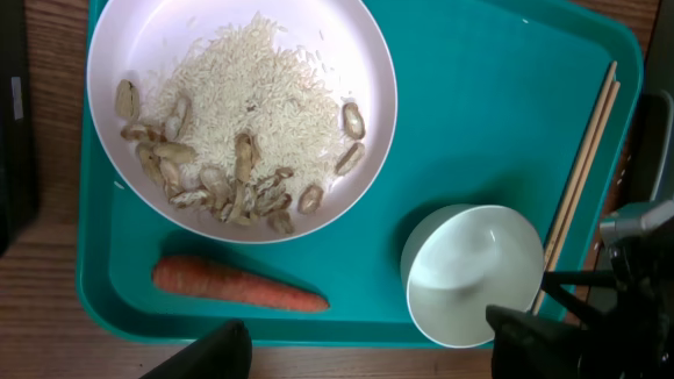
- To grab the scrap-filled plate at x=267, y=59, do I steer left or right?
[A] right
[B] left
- B
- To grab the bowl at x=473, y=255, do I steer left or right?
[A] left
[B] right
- B
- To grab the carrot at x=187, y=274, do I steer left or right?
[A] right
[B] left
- B
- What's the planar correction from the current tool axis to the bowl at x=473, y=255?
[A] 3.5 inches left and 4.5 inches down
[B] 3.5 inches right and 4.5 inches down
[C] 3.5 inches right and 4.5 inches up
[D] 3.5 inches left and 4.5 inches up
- B
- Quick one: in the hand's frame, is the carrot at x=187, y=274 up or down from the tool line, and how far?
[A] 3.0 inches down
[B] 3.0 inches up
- A
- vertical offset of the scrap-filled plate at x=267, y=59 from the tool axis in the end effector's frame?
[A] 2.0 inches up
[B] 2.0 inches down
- A
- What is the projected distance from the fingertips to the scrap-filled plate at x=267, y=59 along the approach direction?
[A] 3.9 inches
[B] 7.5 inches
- B
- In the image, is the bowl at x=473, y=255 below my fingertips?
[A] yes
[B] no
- B
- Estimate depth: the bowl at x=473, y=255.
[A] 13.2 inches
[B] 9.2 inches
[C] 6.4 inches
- A
